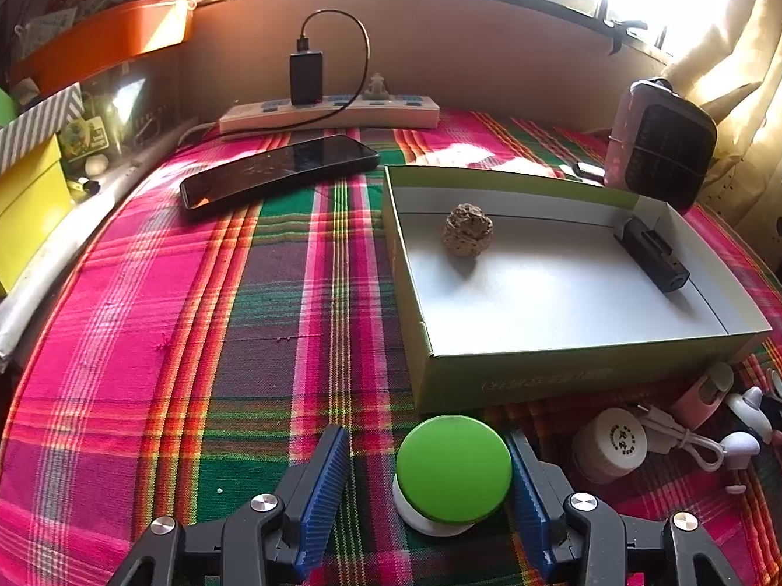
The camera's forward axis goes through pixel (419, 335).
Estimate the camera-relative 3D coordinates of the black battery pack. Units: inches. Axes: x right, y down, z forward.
(6.5, -2.5, 8.4)
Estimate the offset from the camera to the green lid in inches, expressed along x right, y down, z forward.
(0.4, 1.4, 3.8)
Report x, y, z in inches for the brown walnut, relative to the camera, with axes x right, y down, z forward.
(1.0, -2.3, 7.2)
